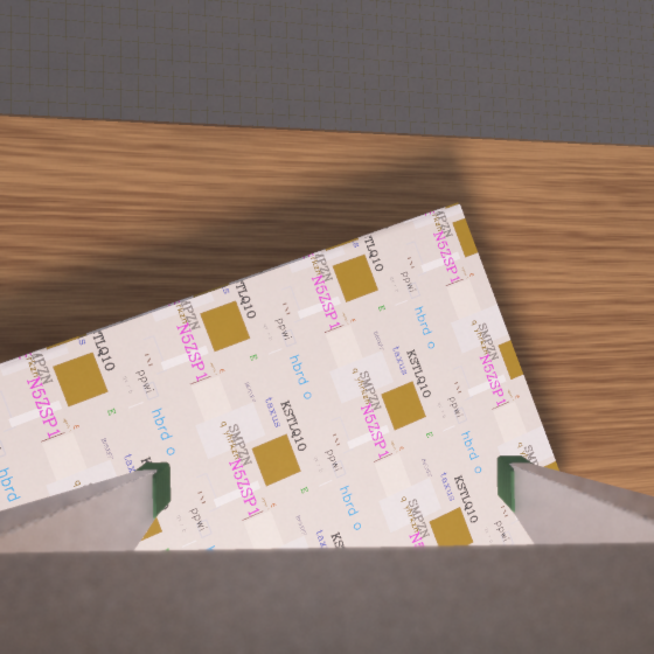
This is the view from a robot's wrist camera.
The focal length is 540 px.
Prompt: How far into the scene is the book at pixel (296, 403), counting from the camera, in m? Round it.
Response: About 0.22 m from the camera.

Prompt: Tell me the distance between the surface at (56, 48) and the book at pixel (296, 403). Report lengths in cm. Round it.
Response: Just about 85 cm.

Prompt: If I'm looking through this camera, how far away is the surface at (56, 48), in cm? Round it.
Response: Close to 83 cm.

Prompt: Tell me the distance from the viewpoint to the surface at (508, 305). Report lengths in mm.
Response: That's 267 mm.

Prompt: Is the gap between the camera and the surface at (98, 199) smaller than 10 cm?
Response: nope

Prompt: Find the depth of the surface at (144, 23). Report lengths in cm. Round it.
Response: I'd say 85 cm.

